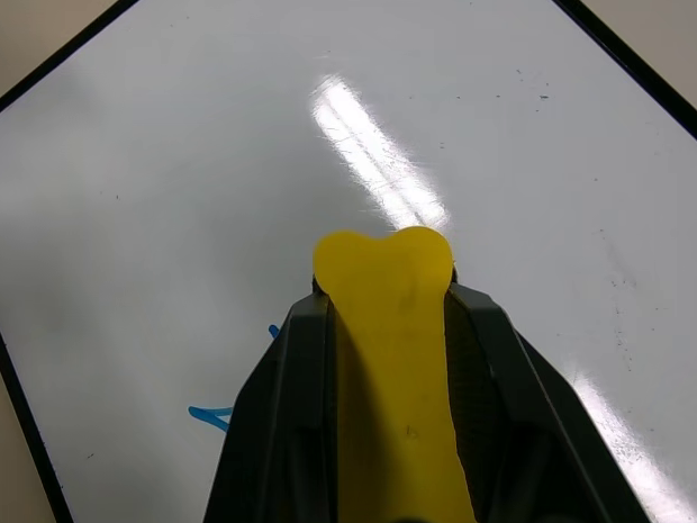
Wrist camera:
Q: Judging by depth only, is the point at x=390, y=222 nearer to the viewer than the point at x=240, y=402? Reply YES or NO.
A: NO
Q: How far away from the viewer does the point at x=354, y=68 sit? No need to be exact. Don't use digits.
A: one hundred sixty-seven millimetres
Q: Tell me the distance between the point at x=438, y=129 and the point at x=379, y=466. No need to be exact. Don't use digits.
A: one hundred thirteen millimetres
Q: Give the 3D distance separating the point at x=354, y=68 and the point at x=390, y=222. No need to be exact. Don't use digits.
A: sixty-two millimetres
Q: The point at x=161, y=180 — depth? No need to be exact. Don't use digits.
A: one hundred seventy-five millimetres
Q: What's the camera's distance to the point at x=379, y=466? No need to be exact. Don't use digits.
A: eighty-eight millimetres
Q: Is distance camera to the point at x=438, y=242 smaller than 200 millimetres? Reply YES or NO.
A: YES
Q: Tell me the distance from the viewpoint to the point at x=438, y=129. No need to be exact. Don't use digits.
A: one hundred fifty-six millimetres
